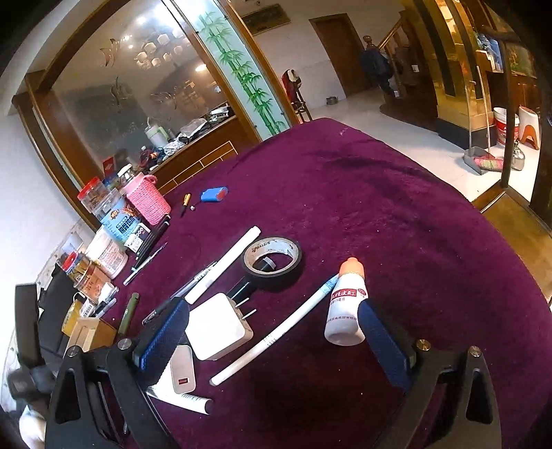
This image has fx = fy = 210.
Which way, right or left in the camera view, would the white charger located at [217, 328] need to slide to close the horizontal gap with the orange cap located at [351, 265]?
right
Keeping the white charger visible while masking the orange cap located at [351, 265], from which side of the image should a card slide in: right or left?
right
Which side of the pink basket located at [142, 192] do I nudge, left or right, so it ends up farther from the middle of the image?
right
